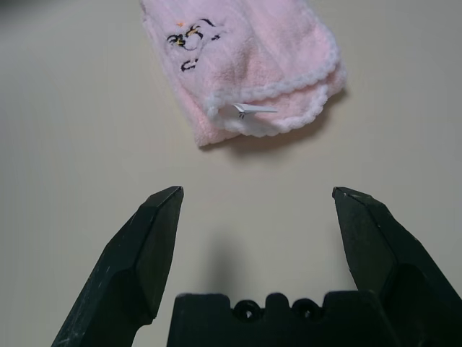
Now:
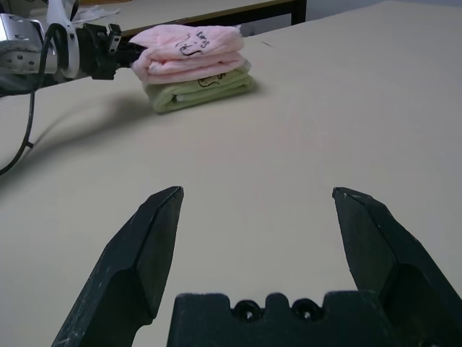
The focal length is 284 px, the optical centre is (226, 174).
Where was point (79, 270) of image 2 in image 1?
[73, 69]
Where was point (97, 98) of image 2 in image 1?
out of view
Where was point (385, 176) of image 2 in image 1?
[384, 12]
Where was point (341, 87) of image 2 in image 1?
out of view
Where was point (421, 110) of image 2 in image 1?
out of view
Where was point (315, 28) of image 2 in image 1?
out of view
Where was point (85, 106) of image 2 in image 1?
out of view
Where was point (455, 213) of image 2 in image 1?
[441, 48]
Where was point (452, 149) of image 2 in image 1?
out of view
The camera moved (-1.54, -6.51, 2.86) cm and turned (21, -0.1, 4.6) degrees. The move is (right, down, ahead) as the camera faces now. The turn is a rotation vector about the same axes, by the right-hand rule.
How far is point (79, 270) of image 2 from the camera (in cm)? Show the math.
Match in image 1: (73, 69)
Lens distortion: small
Without the rotation = (73, 69) rotated by (-21, 0.1, -4.6) degrees = (79, 189)
Shift in y = 189 - 270 = -81 px
Pixels from centre = 189 - 174 = 15 px
Depth = (focal length * move down - pixels from centre * move ahead) / shift = (284 * (-6.51) - 15 * 2.86) / (-81) = (-1848.84 - 42.9) / (-81) = -1891.74 / (-81) = 23.4 cm
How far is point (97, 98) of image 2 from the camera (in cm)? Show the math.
Match in image 1: out of view, so can't triangulate
Depth by eye ≈ 49.8 cm
